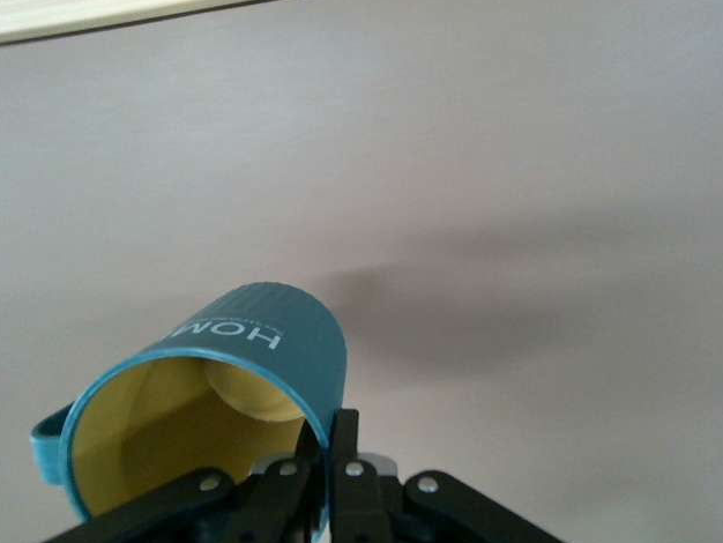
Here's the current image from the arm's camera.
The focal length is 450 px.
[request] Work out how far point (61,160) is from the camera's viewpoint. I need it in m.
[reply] 0.334 meters
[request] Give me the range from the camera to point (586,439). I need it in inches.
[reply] 14.8 inches
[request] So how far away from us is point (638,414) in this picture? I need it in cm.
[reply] 36.8 centimeters
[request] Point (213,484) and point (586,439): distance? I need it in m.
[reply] 0.362 meters
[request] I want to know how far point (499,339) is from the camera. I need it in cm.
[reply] 35.6 centimeters
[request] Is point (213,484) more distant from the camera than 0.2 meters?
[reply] No
